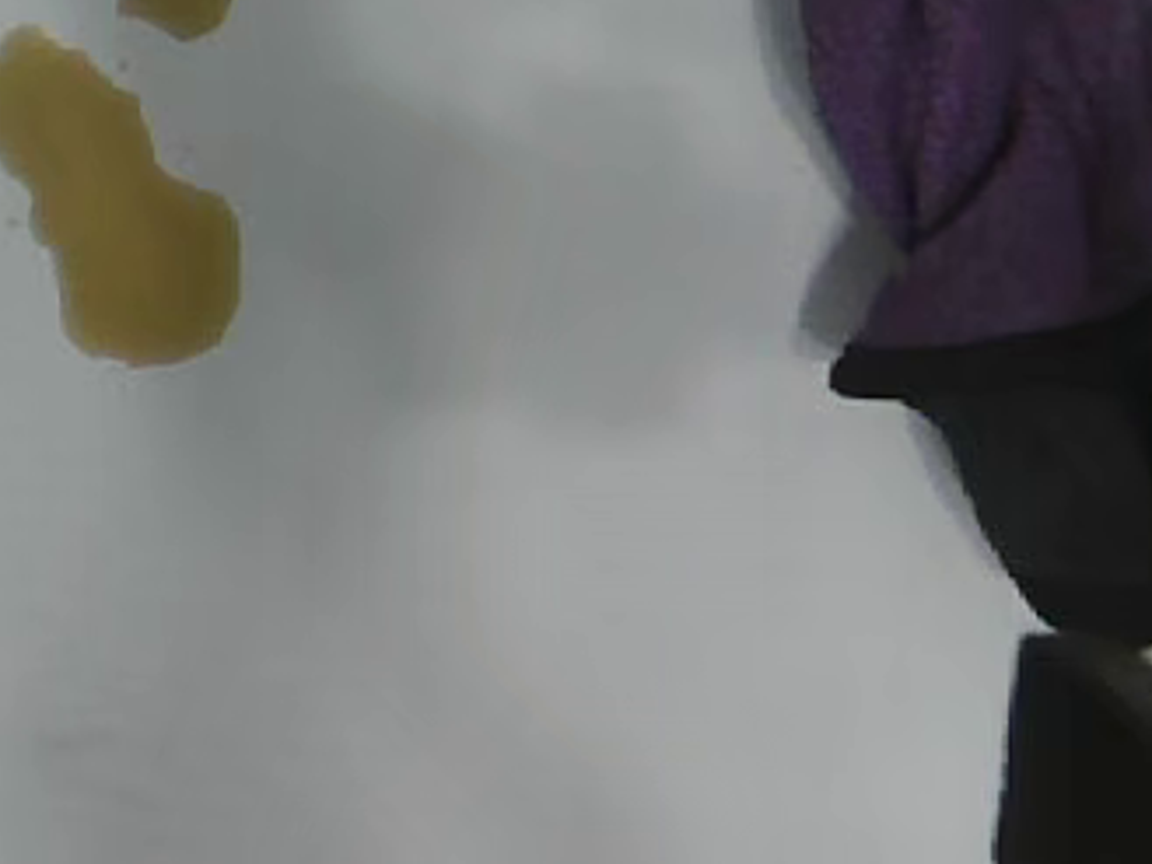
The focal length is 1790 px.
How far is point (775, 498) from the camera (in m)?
0.30
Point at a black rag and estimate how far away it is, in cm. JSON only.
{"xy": [1118, 267], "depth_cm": 25.4}
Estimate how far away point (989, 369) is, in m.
0.26
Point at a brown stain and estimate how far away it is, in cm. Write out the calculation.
Location: (110, 201)
Opposite edges: (44, 28), (189, 358)
Size in the image = sqrt((189 - 44)^2 + (358 - 28)^2) = 360 px
Real size ≈ 7.3 cm
Depth = focal length * real size / size in the image = 1790 * 7.3 / 360 = 36.3 cm
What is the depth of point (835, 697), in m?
0.30
